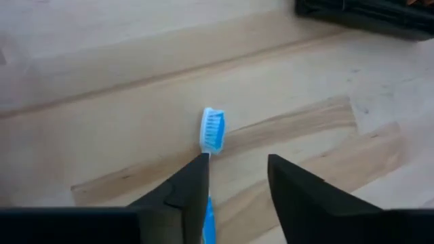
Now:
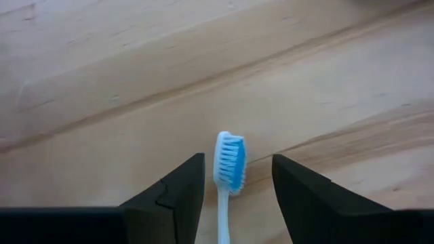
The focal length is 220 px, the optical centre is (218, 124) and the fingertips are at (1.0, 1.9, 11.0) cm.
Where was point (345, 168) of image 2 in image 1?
[291, 141]
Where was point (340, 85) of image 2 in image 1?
[288, 81]
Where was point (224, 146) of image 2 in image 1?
[209, 117]
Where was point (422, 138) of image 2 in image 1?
[340, 121]
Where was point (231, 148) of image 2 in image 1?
[214, 119]
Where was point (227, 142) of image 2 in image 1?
[211, 115]
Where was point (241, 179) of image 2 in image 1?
[221, 142]
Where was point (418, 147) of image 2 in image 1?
[337, 127]
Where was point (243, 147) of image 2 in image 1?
[223, 118]
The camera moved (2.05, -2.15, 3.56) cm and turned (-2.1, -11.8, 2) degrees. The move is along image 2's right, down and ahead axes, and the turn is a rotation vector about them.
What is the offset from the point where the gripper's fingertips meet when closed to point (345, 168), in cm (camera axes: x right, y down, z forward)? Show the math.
Same point in image 1: (291, 141)
Lens distortion: small
With the camera's turn undone = (291, 141) rotated by (2.1, 11.8, -2) degrees = (346, 131)
Disparity in y = 131 - 168 = -37 px
Pixels from centre = 131 - 124 = 7 px
Depth = (focal length * move down - pixels from centre * move ahead) / disparity = (220 * (-2.15) - 7 * 3.56) / (-37) = (-473 - 24.92) / (-37) = -497.92 / (-37) = 13.5 cm
Right of the camera = (x - centre x) * depth / focal length = (345 - 218) * 13.5 / 220 = 7.8 cm
Down from the camera = (y - centre y) * depth / focal length = (168 - 124) * 13.5 / 220 = 2.7 cm
Offset = (right, down, depth) - fingertips = (7.8, 2.7, 13.5) - (1.0, 1.9, 11.0) = (6.8, 0.8, 2.5) cm
Between the fingers? no
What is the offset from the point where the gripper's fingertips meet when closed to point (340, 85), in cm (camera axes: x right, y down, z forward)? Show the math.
Same point in image 1: (288, 81)
Lens distortion: small
With the camera's turn undone = (288, 81) rotated by (2.1, 11.8, -2) degrees = (341, 65)
Disparity in y = 65 - 85 = -20 px
Pixels from centre = 65 - 124 = -59 px
Depth = (focal length * move down - pixels from centre * move ahead) / disparity = (220 * (-2.15) - (-59) * 3.56) / (-20) = (-473 - (-210.04)) / (-20) = -262.96 / (-20) = 13.1 cm
Right of the camera = (x - centre x) * depth / focal length = (340 - 218) * 13.1 / 220 = 7.3 cm
Down from the camera = (y - centre y) * depth / focal length = (85 - 124) * 13.1 / 220 = -2.3 cm
Offset = (right, down, depth) - fingertips = (7.3, -2.3, 13.1) - (1.0, 1.9, 11.0) = (6.3, -4.2, 2.1) cm
Between the fingers? no
